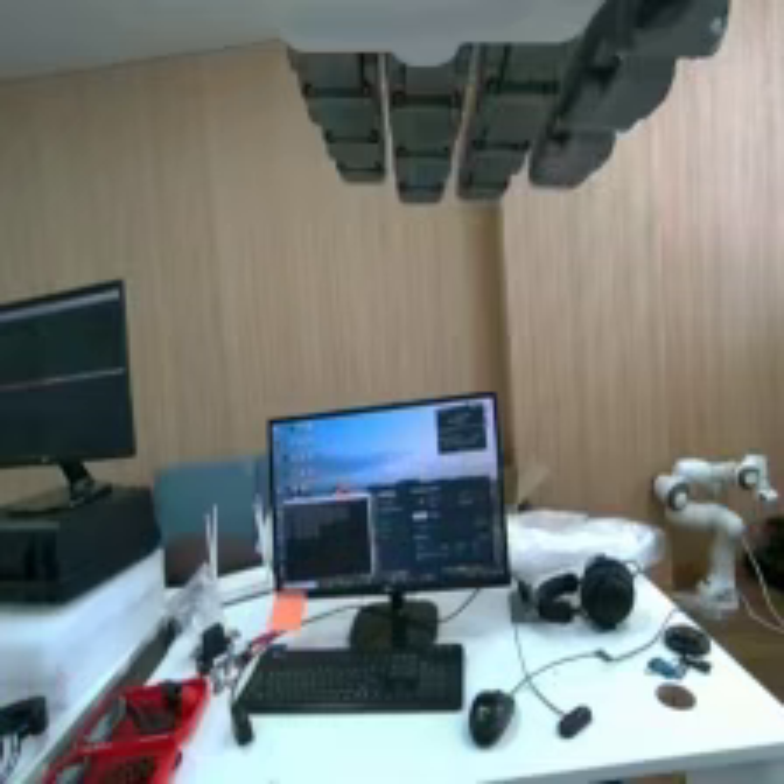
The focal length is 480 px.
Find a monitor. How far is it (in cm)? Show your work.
Pixel: (397, 498)
Edge pixels: (276, 519), (502, 494)
Span in pixels = √((502 - 276)² + (519 - 494)²) = 227 px
Actual span ≈ 53.0 cm
Distance = focal length × actual span / span in pixels = 480 × 53.0 / 227 = 112.1 cm
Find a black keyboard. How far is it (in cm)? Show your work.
Pixel: (428, 680)
Edge pixels: (249, 682), (459, 678)
Span in pixels = √((459 - 249)² + (682 - 678)²) = 210 px
Actual span ≈ 42.6 cm
Distance = focal length × actual span / span in pixels = 480 × 42.6 / 210 = 97.4 cm
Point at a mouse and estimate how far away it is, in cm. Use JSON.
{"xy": [491, 712], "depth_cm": 79.5}
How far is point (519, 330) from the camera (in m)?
2.560
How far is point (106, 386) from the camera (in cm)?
115.5
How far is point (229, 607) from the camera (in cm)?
132.5
